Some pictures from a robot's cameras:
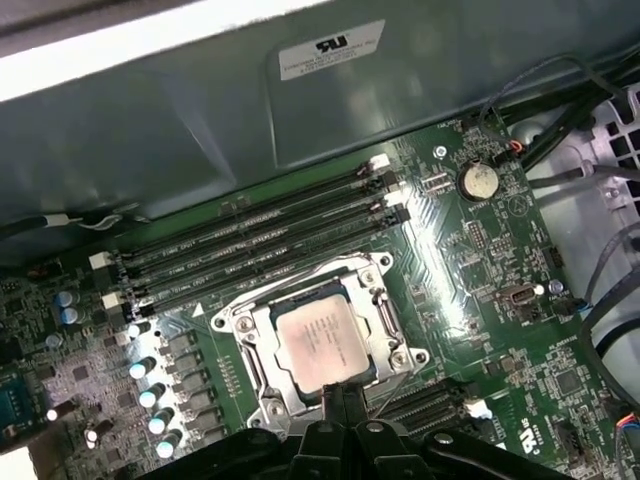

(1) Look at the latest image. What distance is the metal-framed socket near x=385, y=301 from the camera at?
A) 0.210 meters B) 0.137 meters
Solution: A)
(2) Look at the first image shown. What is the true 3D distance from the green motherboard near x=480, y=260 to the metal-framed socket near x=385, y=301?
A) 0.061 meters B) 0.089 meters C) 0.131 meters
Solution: A)
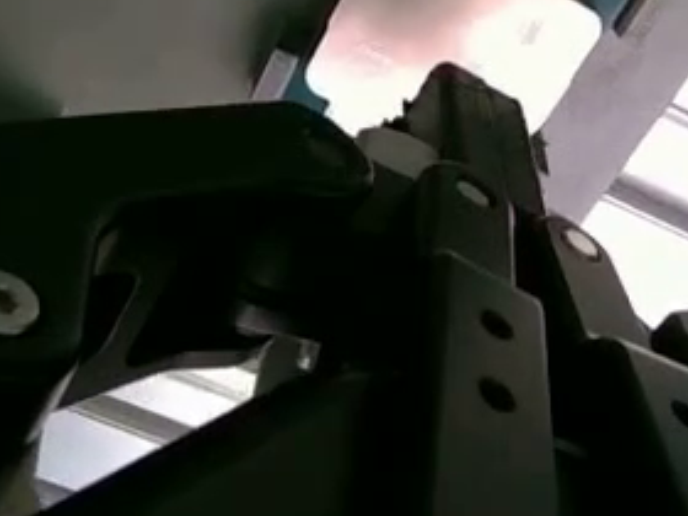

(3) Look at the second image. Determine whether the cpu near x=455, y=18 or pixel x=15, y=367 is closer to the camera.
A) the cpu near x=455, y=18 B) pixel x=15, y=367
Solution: B)
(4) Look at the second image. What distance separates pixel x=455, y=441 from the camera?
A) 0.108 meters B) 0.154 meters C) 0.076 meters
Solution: C)
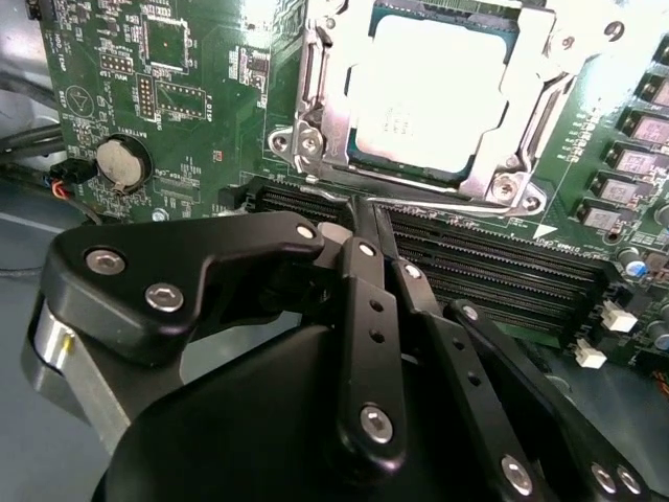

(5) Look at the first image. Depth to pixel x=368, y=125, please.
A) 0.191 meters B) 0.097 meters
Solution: A)
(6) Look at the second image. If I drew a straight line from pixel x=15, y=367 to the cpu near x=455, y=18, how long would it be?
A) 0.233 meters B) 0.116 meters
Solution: B)
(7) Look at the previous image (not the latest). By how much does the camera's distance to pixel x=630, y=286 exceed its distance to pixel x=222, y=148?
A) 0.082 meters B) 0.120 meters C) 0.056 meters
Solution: B)
